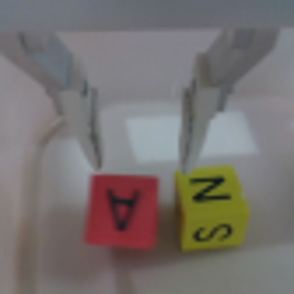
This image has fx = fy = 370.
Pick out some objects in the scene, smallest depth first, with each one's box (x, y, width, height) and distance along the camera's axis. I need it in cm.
red letter block: [88, 175, 70, 73], 18.3 cm
yellow letter block: [175, 164, 73, 88], 19.3 cm

